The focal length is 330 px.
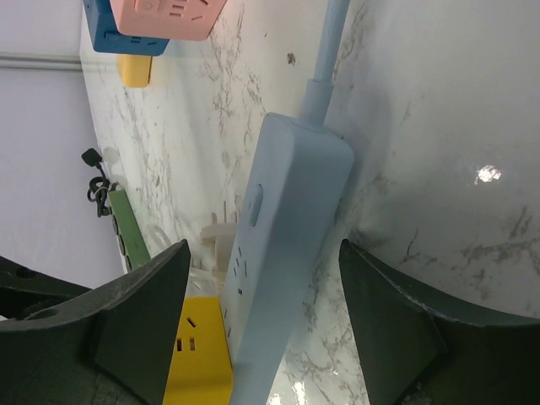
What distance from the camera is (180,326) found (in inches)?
6.84

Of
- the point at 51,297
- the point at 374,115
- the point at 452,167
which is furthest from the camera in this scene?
the point at 51,297

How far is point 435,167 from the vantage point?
0.11 m

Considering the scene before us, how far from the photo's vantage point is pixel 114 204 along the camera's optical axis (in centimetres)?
57.8

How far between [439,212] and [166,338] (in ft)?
0.34

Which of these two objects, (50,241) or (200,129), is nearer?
(200,129)

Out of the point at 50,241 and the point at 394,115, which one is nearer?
the point at 394,115

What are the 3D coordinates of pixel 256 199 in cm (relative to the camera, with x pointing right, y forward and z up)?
(-0.5, 13.6, 0.2)

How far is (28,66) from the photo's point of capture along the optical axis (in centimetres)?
77.2

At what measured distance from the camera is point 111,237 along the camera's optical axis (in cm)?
83.0

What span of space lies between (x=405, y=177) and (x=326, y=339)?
0.10m

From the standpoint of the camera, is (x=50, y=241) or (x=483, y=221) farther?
(x=50, y=241)

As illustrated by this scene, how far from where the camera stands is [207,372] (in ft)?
0.50

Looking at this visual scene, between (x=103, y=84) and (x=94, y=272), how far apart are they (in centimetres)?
45.6

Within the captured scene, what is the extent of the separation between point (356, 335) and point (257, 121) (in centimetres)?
12.9

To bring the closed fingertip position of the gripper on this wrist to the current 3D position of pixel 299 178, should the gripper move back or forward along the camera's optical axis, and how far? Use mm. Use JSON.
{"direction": "back", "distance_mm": 33}

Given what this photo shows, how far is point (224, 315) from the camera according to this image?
178 mm

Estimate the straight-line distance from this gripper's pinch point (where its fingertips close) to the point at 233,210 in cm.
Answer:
9.8

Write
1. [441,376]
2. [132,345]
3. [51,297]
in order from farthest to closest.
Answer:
[51,297]
[132,345]
[441,376]

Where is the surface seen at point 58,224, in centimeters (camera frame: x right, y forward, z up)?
(-49.9, 77.8, -5.1)

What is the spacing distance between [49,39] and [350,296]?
2.930 ft

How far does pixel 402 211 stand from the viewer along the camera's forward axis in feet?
0.41

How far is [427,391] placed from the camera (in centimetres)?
7.1

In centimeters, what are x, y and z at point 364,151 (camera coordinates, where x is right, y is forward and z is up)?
(3.9, 13.5, 2.1)

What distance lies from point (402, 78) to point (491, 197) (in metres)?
0.05

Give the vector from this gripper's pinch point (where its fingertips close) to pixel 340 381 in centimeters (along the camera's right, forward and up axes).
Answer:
(4.0, 2.4, -7.4)

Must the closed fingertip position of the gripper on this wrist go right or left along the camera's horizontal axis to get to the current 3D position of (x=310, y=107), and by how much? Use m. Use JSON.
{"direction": "right", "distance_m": 0.019}
